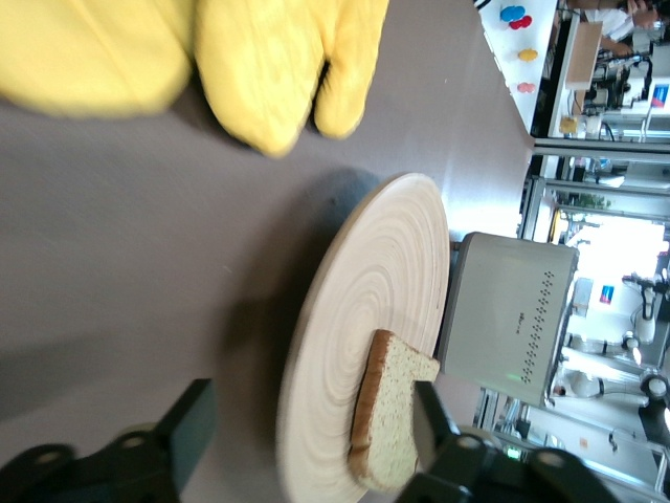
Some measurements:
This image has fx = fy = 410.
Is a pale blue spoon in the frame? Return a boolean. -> false
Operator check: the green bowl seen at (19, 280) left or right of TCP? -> no green bowl in view
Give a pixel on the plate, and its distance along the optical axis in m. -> (366, 282), 0.315 meters
